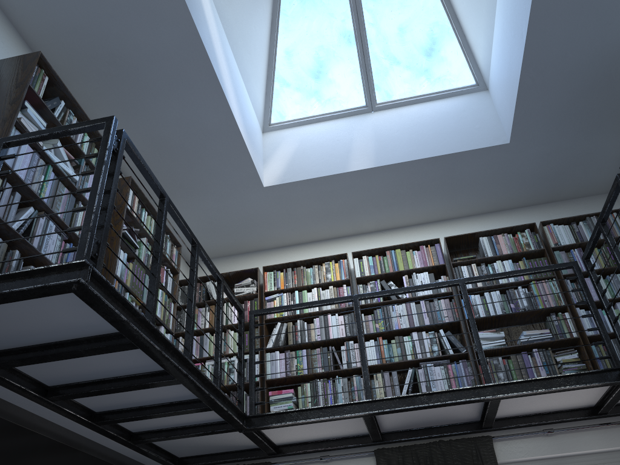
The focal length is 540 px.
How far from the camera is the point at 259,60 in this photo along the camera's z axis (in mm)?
4921

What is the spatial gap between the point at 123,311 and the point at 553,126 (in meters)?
3.83

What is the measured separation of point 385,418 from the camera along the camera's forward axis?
13.5ft

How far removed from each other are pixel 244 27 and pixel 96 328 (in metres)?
2.99

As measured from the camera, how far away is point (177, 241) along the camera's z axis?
488 cm

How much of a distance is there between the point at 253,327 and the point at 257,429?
2.53 ft

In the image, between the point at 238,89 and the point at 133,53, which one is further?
the point at 238,89

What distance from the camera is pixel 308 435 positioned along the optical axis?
434 centimetres

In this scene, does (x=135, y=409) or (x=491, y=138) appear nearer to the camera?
(x=135, y=409)

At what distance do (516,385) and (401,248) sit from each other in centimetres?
187

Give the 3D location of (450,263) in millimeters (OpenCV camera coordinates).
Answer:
(1310, 490, 4992)

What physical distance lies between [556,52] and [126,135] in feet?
10.2

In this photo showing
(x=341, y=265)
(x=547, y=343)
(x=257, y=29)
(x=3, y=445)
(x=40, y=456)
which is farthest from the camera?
(x=341, y=265)

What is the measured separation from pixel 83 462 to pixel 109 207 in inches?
86.4

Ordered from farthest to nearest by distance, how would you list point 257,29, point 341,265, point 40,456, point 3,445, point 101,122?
point 341,265, point 257,29, point 40,456, point 3,445, point 101,122

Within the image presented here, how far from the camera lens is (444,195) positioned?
17.2ft

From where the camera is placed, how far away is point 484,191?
5249 mm

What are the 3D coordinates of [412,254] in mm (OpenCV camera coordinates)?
(977, 418, 5137)

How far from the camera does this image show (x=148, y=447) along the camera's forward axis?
4178mm

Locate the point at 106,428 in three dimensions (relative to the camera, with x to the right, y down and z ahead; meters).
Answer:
(-1.36, 1.46, 3.59)

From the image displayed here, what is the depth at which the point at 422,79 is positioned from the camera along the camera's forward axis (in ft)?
16.9

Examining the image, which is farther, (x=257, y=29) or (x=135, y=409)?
(x=257, y=29)

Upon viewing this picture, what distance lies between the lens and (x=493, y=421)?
4139mm
